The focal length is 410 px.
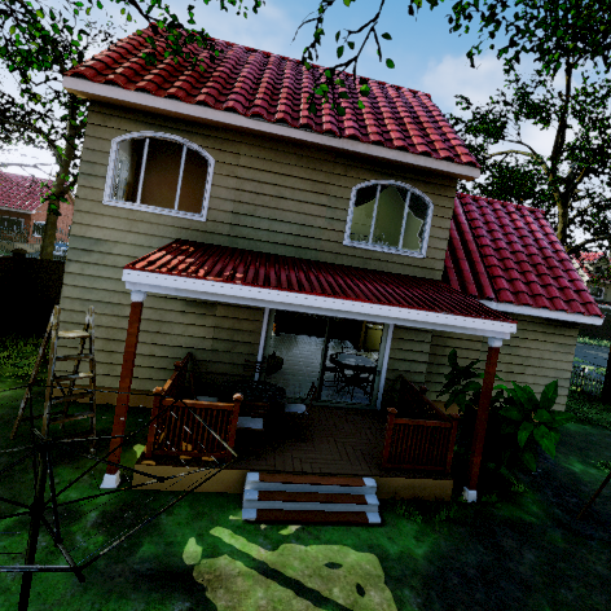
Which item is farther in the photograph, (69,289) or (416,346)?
(416,346)

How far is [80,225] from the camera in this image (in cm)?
873

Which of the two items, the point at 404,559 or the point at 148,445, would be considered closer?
the point at 404,559

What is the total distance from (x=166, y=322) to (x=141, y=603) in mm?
5403

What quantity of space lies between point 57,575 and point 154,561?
0.93 metres

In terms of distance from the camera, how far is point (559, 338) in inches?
448

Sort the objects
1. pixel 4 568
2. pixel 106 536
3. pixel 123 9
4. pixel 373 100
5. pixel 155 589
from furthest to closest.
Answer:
pixel 373 100 → pixel 123 9 → pixel 106 536 → pixel 155 589 → pixel 4 568

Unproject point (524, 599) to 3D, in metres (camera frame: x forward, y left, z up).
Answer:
(5.11, -2.68, -3.56)

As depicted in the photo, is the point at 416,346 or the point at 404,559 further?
the point at 416,346

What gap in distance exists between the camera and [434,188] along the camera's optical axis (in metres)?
9.31

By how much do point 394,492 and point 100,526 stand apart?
13.7 feet

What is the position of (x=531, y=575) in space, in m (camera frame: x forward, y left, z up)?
(5.53, -3.01, -3.55)

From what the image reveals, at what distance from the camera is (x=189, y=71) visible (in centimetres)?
912

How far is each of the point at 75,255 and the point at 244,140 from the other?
4120mm

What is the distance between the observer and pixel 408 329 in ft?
31.9

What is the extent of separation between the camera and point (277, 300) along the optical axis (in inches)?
240

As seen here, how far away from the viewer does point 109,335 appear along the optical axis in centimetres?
908

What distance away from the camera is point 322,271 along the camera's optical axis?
8125mm

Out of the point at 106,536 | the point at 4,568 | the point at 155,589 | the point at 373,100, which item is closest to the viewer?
the point at 4,568

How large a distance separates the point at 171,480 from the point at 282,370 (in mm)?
5698

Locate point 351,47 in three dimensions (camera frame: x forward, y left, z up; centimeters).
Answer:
(711, -83, 471)

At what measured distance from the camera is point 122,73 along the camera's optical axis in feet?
26.8

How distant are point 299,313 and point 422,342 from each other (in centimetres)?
902
